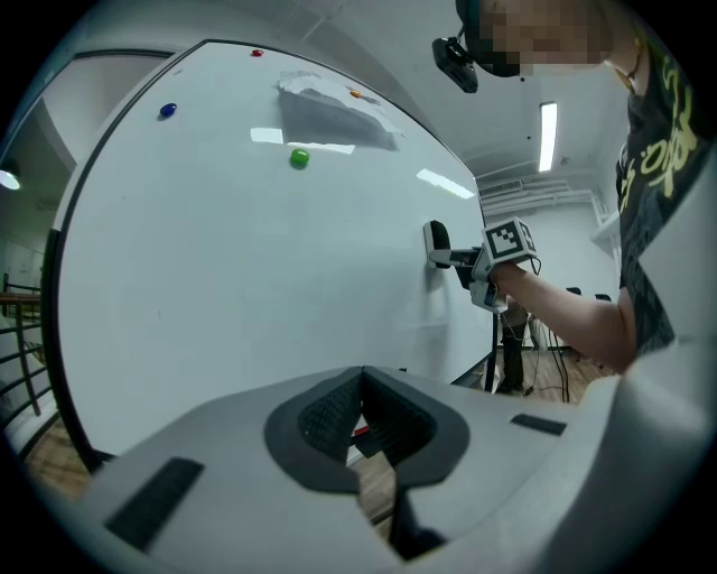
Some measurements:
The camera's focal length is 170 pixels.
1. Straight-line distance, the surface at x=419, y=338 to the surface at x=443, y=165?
About 60.0 cm.
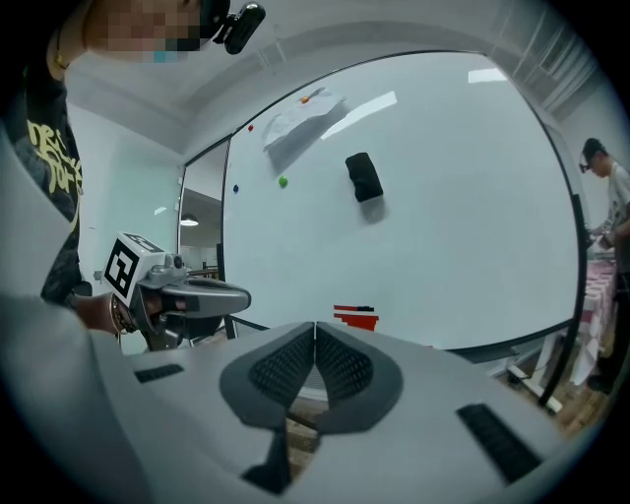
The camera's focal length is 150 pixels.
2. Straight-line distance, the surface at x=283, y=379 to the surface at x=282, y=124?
About 63.8 cm.
